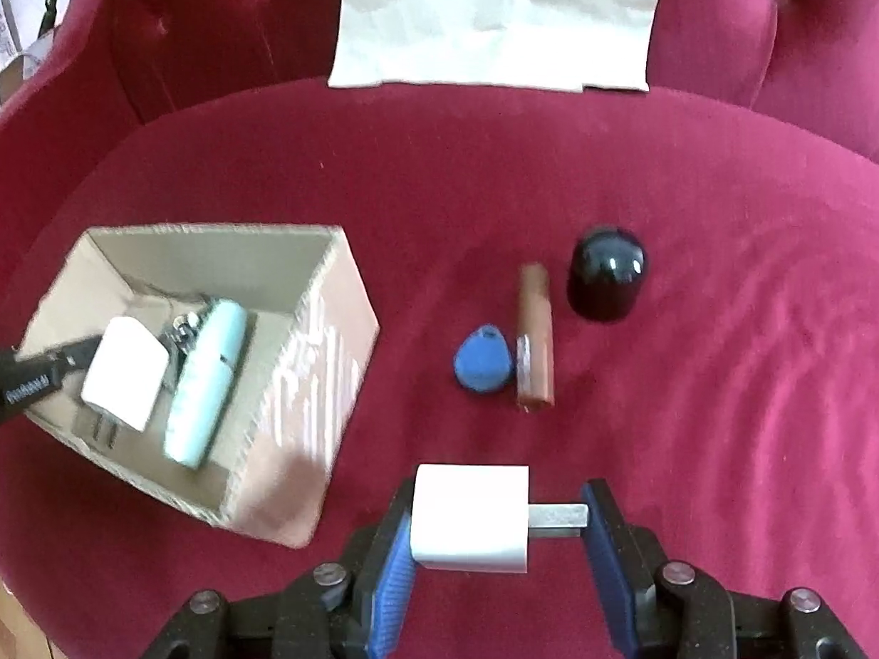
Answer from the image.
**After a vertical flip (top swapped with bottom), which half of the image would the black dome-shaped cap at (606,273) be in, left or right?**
Right.

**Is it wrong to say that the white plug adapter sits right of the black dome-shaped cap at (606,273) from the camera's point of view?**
Yes.

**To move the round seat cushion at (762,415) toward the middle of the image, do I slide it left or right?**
Left.

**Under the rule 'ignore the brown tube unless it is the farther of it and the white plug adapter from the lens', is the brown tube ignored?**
No.

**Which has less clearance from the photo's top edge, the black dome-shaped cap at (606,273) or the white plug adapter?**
The black dome-shaped cap.

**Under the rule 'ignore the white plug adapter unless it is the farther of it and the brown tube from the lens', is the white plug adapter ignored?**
Yes.

